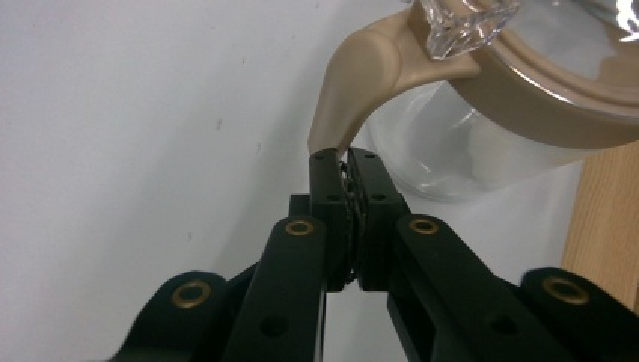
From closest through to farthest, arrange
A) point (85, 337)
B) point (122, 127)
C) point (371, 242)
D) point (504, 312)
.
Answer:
point (504, 312), point (371, 242), point (85, 337), point (122, 127)

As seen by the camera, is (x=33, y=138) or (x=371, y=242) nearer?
(x=371, y=242)

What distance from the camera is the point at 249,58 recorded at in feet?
0.55

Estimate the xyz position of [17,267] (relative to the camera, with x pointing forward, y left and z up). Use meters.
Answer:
(0.137, 0.127, -0.036)

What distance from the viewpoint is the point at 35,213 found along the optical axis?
0.14 m

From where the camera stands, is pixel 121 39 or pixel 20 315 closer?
pixel 20 315

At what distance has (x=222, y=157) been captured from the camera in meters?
0.15

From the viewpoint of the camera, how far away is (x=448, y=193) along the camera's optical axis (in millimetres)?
159

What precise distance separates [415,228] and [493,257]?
4.01 inches

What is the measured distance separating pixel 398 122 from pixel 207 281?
0.424 ft

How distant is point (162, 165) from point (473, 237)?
0.15 meters

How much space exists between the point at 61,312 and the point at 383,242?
0.455 feet

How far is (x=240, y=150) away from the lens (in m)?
0.16

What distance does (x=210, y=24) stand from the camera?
0.17m

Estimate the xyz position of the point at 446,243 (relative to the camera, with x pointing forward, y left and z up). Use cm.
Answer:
(6.9, -2.7, -1.3)

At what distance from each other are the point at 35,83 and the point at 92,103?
0.096 feet

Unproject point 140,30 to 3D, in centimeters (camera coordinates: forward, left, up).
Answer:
(16.8, 9.3, 7.8)

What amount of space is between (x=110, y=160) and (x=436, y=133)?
0.514 ft

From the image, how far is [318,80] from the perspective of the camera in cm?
16.9

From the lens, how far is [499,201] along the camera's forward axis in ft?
0.53

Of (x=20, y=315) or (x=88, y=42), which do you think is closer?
(x=20, y=315)

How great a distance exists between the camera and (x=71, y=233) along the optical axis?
14.2cm

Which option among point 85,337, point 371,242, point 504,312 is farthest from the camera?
point 85,337
